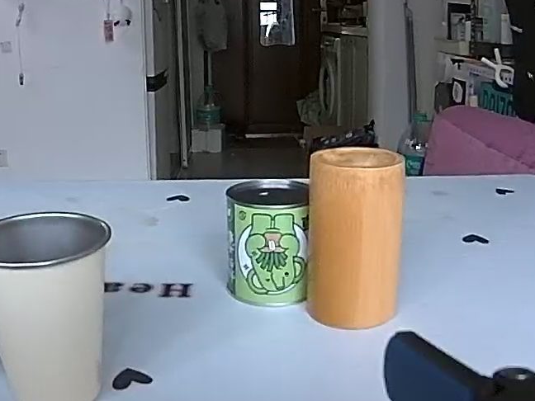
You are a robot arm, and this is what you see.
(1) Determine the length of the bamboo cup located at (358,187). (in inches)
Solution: around 5.2 inches
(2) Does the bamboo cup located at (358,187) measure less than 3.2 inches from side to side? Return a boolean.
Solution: true
